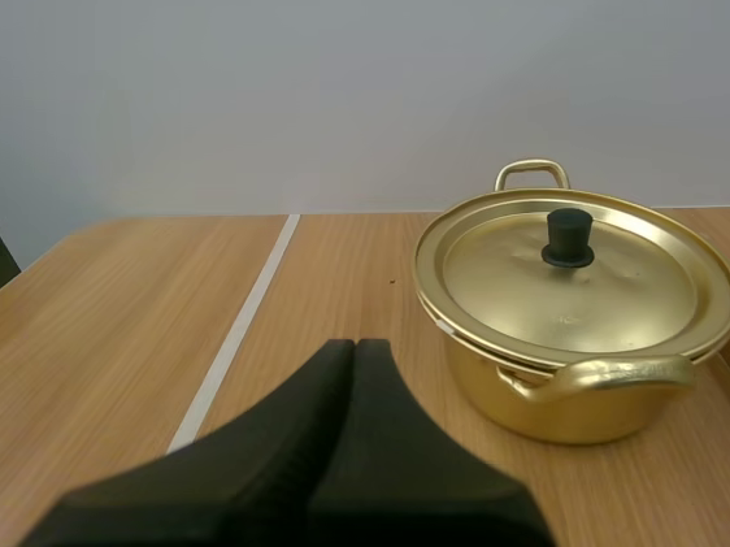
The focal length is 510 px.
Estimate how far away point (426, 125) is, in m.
0.446
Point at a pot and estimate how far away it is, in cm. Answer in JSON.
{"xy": [579, 305], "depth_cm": 23.8}
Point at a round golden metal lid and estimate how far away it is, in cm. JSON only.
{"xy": [655, 294], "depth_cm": 24.1}
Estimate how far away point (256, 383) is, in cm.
30.5
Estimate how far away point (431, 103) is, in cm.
43.5
